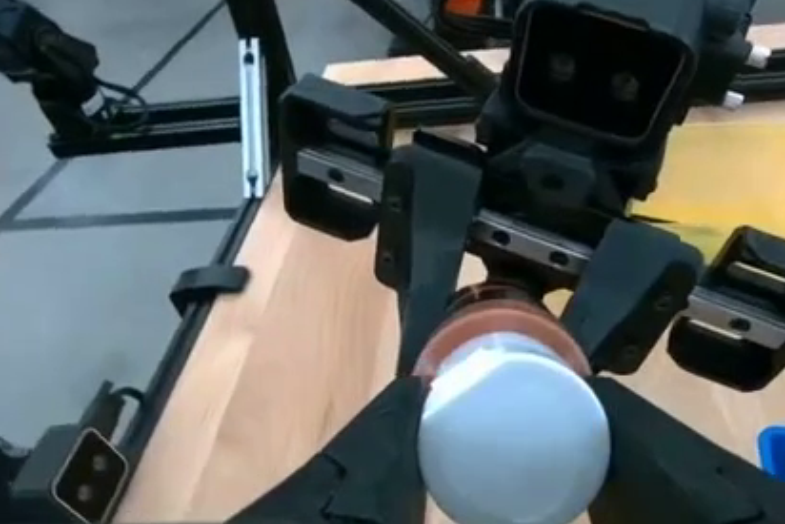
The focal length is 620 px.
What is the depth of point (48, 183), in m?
2.329
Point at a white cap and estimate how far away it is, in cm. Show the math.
Pixel: (452, 462)
Edge pixels: (428, 384), (591, 497)
Size in the image = √((591 - 428)² + (497 - 384)²) = 198 px
Real size ≈ 2.7 cm
Depth = focal length × real size / size in the image = 620 × 2.7 / 198 = 8.5 cm
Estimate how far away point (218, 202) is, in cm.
207.4
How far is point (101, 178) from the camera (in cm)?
230.8
